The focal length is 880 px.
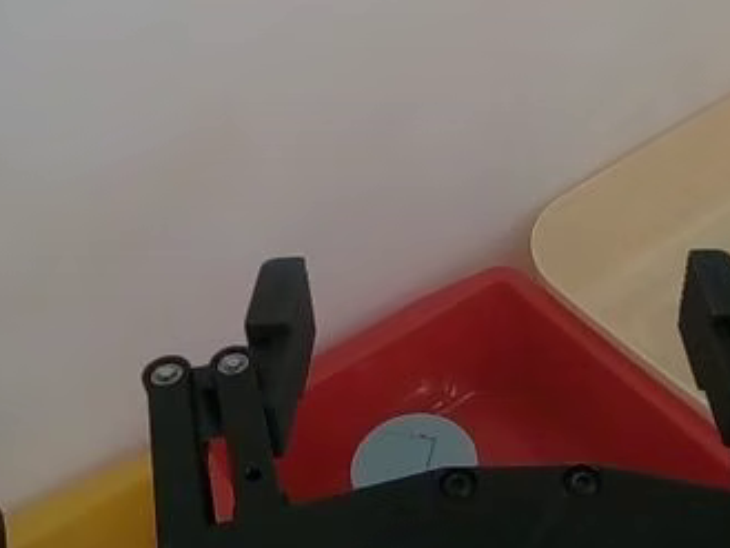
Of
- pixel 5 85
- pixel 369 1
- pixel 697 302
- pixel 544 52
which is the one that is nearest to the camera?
pixel 697 302

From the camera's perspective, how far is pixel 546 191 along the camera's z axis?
19.07 inches

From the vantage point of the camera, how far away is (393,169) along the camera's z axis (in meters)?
0.409

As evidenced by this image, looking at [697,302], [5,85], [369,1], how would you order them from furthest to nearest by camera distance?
[369,1]
[5,85]
[697,302]

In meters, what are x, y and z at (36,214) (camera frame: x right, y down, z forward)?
(-0.113, -0.022, 0.318)

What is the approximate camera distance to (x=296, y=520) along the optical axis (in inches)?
4.70

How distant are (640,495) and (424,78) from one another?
0.304 metres

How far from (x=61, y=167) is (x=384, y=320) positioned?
0.187 metres

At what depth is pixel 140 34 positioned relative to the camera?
1.016ft

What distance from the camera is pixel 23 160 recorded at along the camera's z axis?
30.6 cm

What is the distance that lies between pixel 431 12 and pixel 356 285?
13.4cm

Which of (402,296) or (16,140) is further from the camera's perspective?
(402,296)

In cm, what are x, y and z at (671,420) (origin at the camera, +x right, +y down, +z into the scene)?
(12.8, 6.1, 35.9)

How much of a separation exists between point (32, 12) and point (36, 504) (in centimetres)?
20.2

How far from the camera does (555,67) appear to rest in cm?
44.2

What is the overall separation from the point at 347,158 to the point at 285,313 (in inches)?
9.00

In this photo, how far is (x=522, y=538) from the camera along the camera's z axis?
0.365ft

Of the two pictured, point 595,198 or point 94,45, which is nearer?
point 94,45

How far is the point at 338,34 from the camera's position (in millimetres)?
357

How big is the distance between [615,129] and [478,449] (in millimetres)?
200

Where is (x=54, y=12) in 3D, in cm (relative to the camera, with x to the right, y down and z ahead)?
(-10.0, -8.5, 29.0)

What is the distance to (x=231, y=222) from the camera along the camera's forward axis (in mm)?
369

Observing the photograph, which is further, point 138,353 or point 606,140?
point 606,140
